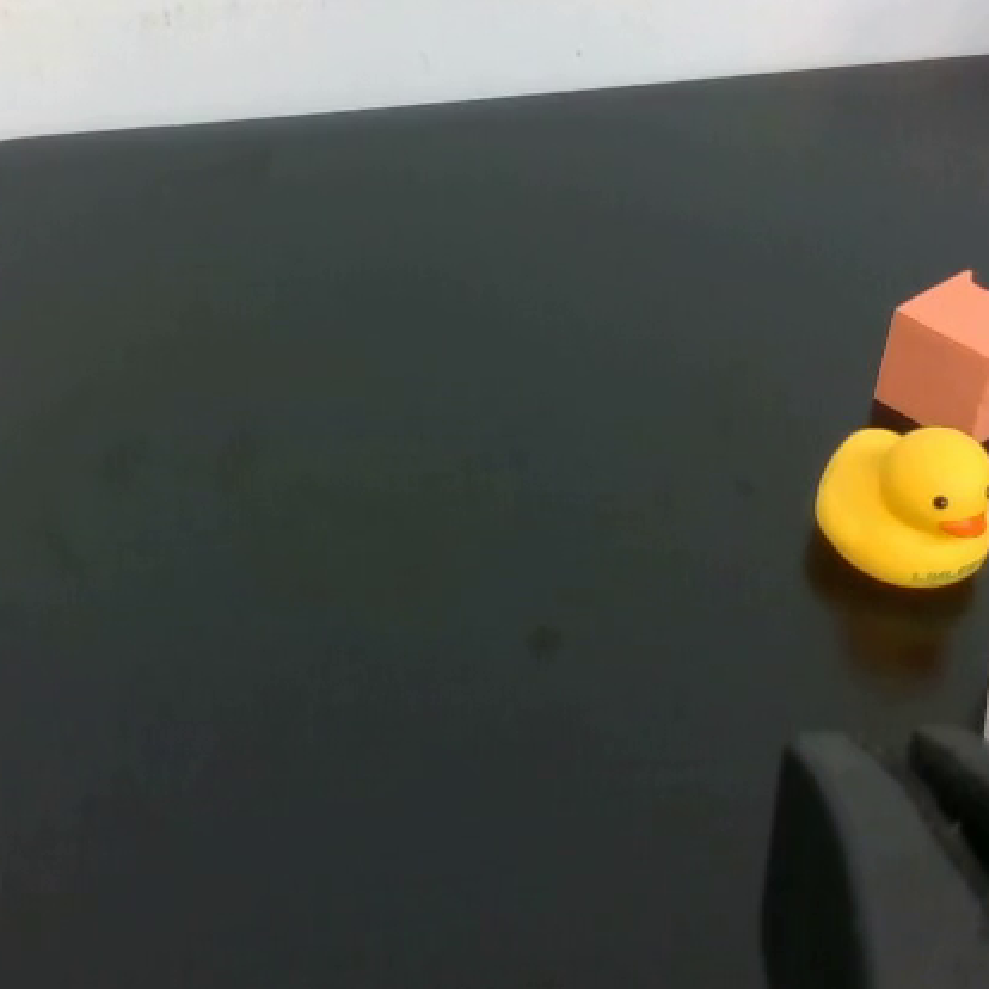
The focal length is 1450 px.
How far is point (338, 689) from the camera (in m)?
0.415
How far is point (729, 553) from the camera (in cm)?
45.3
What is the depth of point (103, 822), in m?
0.381
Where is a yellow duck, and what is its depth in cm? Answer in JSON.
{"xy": [904, 502], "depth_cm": 42.9}
